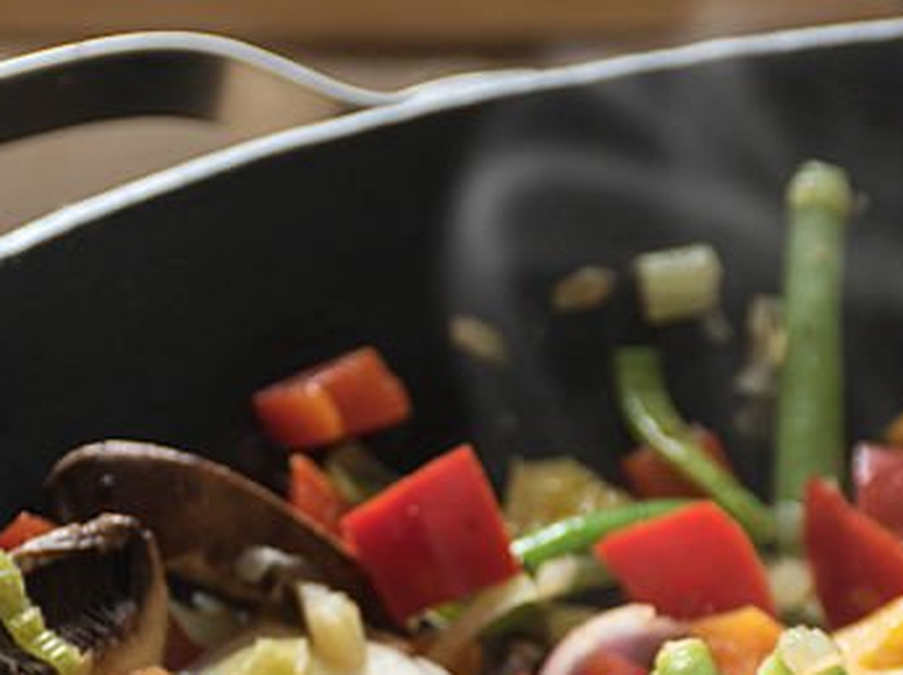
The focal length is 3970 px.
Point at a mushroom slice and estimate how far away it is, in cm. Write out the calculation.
Location: (210, 521)
Edges: (58, 461), (380, 605)
Span in pixels = √((380 − 58)² + (605 − 461)²) = 353 px
Actual span ≈ 4.5 cm
Depth = focal length × actual span ÷ span in pixels = 3970 × 4.5 ÷ 353 = 50.6 cm
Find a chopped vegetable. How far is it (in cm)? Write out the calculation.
Location: (812, 333)
Edges: (796, 508), (820, 163)
Span in pixels = √((820 − 796)² + (508 − 163)²) = 346 px
Actual span ≈ 5.0 cm
Depth = focal length × actual span ÷ span in pixels = 3970 × 5.0 ÷ 346 = 57.4 cm
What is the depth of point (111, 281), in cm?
51.0
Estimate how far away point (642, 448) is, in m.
0.571
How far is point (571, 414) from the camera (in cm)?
57.0
